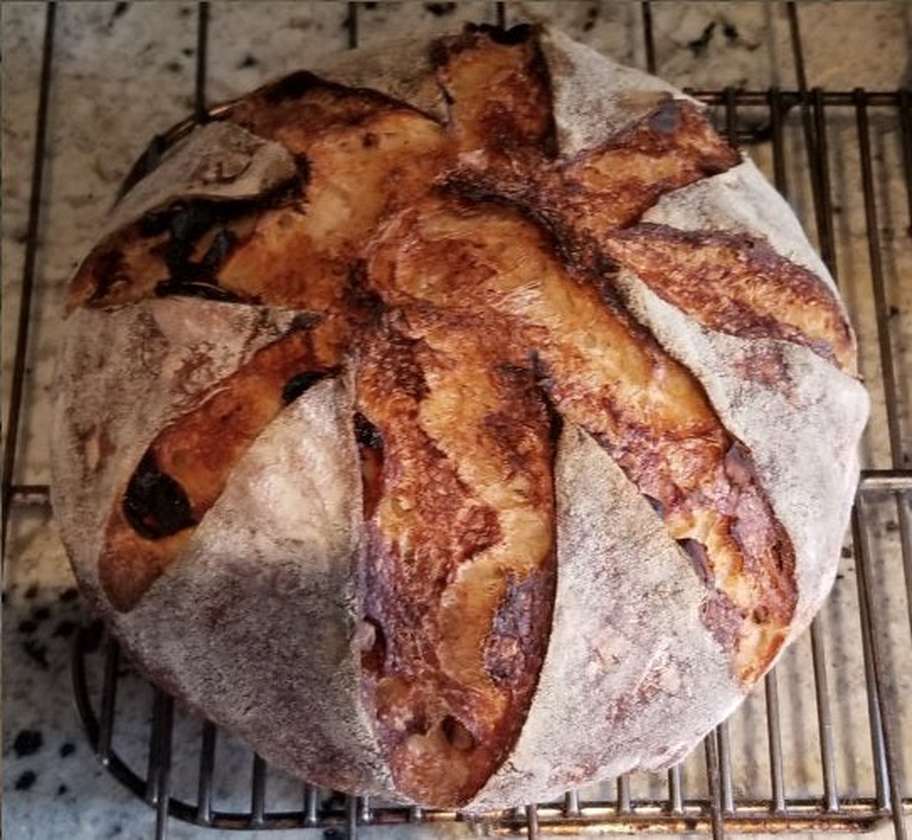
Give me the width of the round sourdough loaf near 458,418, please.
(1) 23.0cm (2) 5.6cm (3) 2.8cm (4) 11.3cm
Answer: 1
